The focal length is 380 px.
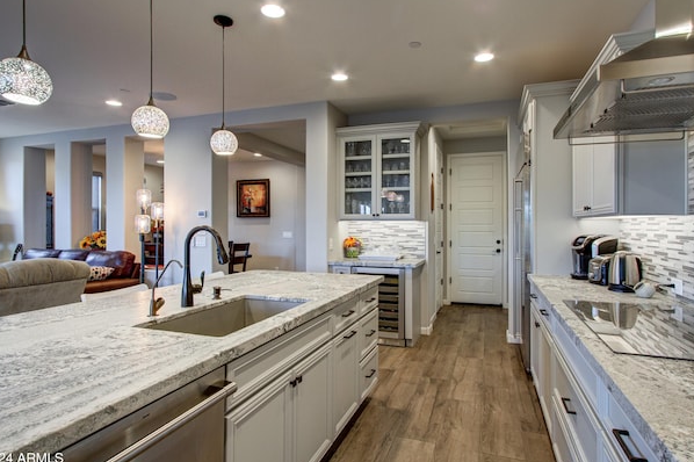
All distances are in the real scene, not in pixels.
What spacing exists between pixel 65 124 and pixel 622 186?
22.3 ft

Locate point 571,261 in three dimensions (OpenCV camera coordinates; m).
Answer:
(1.84, 0.25, 3.09)

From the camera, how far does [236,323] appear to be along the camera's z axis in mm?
2075

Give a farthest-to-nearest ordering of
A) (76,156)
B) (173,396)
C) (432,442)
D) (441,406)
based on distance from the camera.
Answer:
1. (76,156)
2. (441,406)
3. (432,442)
4. (173,396)

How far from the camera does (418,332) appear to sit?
4.44m

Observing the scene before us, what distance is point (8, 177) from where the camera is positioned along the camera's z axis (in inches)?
261

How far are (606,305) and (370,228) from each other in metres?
3.25

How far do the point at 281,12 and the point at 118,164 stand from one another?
422 centimetres

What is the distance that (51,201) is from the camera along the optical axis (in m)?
8.09

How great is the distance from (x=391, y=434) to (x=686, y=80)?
2288 millimetres

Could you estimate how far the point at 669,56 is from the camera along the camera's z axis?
1.21 m

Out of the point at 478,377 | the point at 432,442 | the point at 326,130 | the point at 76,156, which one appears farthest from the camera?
the point at 76,156

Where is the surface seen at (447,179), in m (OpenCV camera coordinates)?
(1.66, -0.85, 6.29)

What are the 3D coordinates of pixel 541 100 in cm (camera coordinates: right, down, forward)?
(160, -108, 313)

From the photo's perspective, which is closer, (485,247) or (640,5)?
(640,5)

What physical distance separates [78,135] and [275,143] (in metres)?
3.00

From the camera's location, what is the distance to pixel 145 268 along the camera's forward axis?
577 cm

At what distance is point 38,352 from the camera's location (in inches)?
45.2

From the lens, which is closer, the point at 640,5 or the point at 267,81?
the point at 640,5

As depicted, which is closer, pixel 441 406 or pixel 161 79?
pixel 441 406

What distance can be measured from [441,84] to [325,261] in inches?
88.1

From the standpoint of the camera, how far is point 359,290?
242cm

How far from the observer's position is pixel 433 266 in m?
5.00
